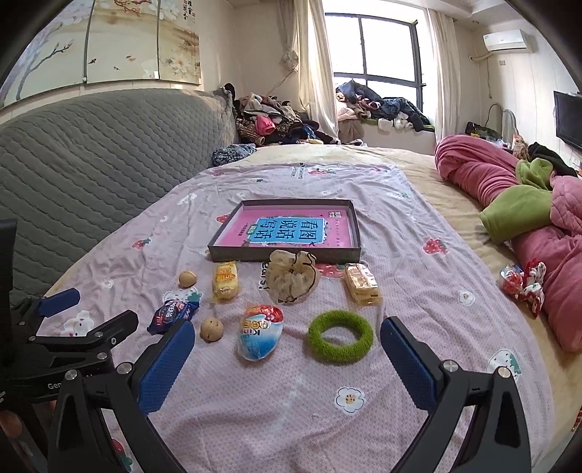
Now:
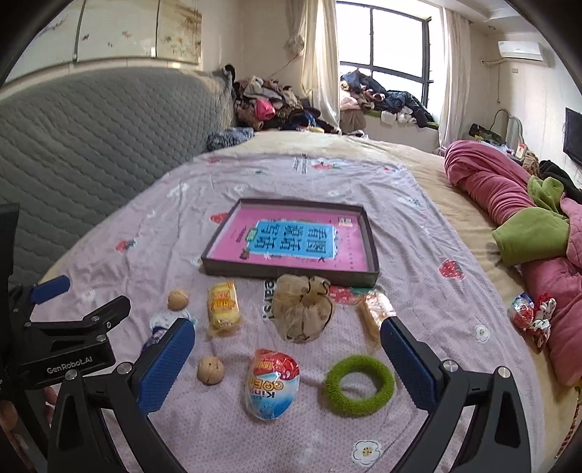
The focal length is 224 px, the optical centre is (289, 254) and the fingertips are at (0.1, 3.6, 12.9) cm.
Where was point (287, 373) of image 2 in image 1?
[272, 316]
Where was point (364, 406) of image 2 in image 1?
[345, 354]
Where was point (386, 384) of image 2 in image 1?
[365, 334]
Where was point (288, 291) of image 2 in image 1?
[278, 262]
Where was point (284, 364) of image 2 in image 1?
[271, 310]
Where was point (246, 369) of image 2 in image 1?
[241, 326]
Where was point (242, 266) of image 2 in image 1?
[243, 251]
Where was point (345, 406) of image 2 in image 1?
[326, 350]
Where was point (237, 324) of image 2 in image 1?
[236, 293]
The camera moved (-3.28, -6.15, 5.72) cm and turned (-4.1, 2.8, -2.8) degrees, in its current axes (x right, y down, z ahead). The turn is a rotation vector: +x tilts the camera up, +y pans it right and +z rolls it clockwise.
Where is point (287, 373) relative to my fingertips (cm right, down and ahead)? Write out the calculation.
Match in image 1: (272, 316)
Lens distortion: too large to triangulate
Depth by eye: about 19.1 cm
Right of the camera: about -0.1 cm
Down from the camera: about 11.3 cm
Offset = (right, down, depth) - fingertips = (-0.1, 11.3, 19.1) - (0.1, 3.6, 12.9) = (-0.2, 7.7, 6.2) cm
If I closed now, would that point be between the fingertips? no
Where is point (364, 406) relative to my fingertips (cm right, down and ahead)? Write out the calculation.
Match in image 1: (345, 354)
Lens distortion: too large to triangulate
Depth by eye: about 18.1 cm
Right of the camera: about 7.8 cm
Down from the camera: about 15.6 cm
Offset = (right, down, depth) - fingertips = (7.8, 15.6, 18.1) - (0.1, 3.6, 12.9) = (7.7, 12.0, 5.2) cm
If I closed now, would that point be between the fingertips? no
